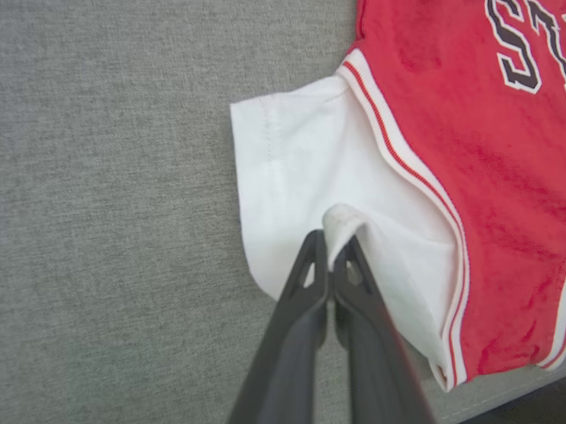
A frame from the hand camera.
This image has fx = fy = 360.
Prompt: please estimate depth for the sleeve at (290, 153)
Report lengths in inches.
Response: Somewhere near 6.0in.

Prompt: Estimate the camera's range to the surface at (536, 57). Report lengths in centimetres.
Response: The surface at (536, 57) sits about 18.3cm away.

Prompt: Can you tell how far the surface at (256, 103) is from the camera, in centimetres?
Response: Roughly 14.9cm from the viewpoint.

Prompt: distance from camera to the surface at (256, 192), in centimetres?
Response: The surface at (256, 192) sits about 14.8cm away.

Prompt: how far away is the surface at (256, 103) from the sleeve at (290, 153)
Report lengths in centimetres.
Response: About 2.4cm apart.

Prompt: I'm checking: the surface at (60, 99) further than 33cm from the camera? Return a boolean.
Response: false

